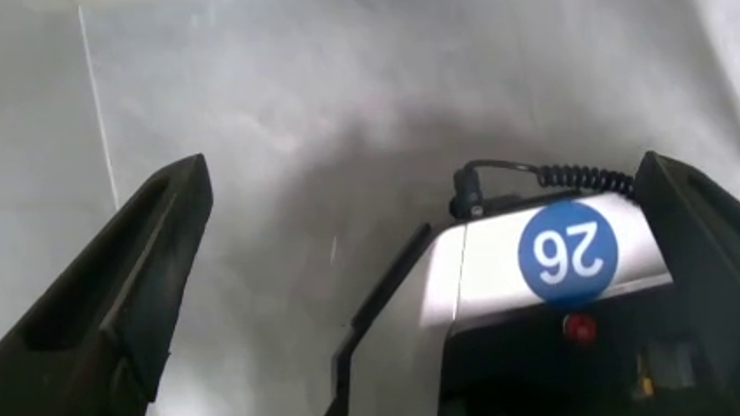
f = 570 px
1. the spot at pixel (42, 270) further from lens than the spot at pixel (300, 7)
No.
2. Depth of the spot at pixel (356, 46) from the viewer? Roughly is fine.
It's 29 inches away.
3. Do you think the spot at pixel (371, 348) or the spot at pixel (480, 123) is closer to the camera?
It looks like the spot at pixel (371, 348) is nearer.
4. What's the depth to the spot at pixel (272, 173)? Roughly is fine.
Somewhere near 29 inches.
5. distance from camera to the spot at pixel (564, 277)? Roughly is fine.
The camera is 20 inches from the spot at pixel (564, 277).
6. How far would I have to move to get from the spot at pixel (356, 46) to the spot at pixel (371, 348) in a straight line? Roughly is fine.
That's roughly 16 inches.
7. Distance, the spot at pixel (480, 123) to the spot at pixel (272, 173)? Roughly is fine.
~11 inches
8. What distance separates the spot at pixel (564, 277) from the spot at pixel (42, 270)? Roughly is fine.
Close to 19 inches.
